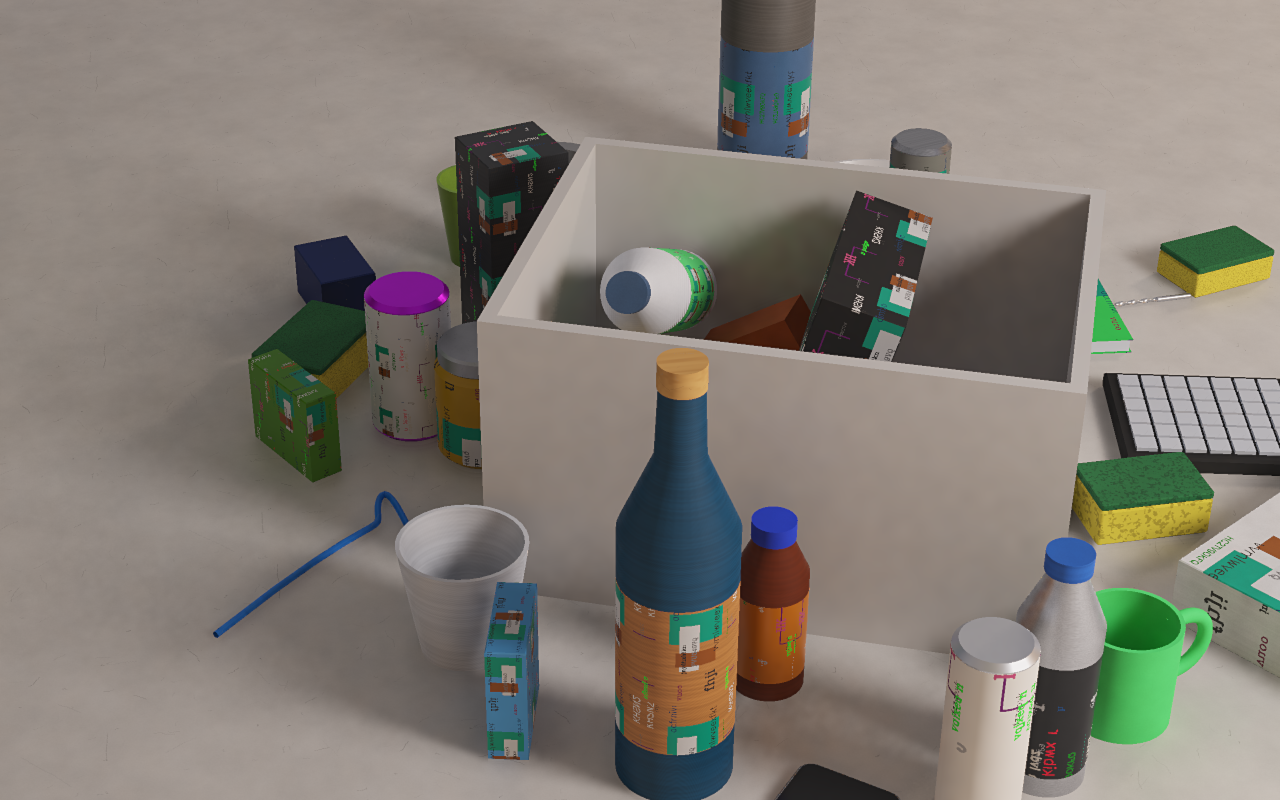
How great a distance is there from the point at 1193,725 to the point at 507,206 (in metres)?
0.68

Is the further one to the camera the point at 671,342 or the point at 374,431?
the point at 374,431

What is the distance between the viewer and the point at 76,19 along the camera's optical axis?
2469mm

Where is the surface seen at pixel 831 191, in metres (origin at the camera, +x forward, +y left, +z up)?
(1.651, -0.146, 0.159)

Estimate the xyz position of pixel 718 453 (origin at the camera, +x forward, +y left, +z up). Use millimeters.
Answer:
(1448, -53, -36)

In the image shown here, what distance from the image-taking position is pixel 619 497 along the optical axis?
148.5cm

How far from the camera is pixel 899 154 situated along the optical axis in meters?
1.88

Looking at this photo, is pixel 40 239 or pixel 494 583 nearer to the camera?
pixel 494 583

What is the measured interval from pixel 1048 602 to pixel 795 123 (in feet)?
2.77

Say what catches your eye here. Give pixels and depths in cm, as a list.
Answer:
- box [869,282]: 151.8 cm

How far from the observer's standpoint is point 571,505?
1.50 m

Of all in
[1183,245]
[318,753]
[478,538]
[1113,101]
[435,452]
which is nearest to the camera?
[318,753]

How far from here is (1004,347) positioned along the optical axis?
168.7 centimetres

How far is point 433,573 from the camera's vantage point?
1499 mm

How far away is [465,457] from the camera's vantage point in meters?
1.67

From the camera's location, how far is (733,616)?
1.31m

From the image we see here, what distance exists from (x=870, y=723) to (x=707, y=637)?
0.612 feet

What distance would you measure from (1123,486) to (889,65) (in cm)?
88.7
